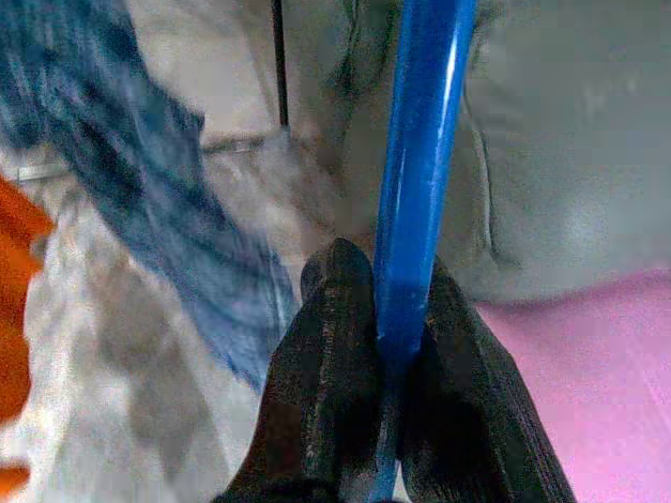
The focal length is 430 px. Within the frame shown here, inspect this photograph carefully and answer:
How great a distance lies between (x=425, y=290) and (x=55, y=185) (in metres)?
0.94

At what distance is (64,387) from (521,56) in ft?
2.50

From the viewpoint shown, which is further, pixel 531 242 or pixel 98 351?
pixel 98 351

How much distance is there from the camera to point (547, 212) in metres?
0.32

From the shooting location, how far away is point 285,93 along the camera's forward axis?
0.89m

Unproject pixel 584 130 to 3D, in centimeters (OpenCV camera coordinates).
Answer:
(16.7, -8.1, 28.9)

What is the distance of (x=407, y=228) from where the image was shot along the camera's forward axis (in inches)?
2.40

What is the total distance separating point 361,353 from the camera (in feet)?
0.21

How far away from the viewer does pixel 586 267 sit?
32.3cm

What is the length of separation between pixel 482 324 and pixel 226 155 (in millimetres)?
876

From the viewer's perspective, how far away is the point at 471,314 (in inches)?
2.69

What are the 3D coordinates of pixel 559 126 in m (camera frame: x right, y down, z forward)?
(0.155, -0.086, 0.299)

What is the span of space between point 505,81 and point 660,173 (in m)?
0.12

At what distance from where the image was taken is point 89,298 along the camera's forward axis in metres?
0.75

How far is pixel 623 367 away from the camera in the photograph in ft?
1.05

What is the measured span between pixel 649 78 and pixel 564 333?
0.19 meters

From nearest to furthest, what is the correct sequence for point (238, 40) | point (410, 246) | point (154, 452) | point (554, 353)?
point (410, 246) → point (554, 353) → point (154, 452) → point (238, 40)

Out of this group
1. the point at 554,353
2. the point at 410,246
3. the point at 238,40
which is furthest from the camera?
the point at 238,40

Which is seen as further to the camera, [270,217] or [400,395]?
[270,217]

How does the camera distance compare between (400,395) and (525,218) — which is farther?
(525,218)

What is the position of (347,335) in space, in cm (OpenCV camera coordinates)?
(0.2, 1.2, 6.4)

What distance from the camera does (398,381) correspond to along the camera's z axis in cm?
6.6

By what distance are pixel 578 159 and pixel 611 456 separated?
19.9cm
